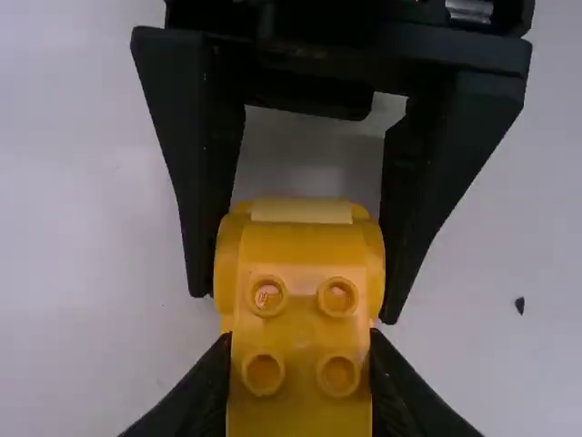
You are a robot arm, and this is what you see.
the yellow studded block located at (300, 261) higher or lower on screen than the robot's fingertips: higher
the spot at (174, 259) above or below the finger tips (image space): above
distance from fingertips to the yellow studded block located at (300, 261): 0.026 metres
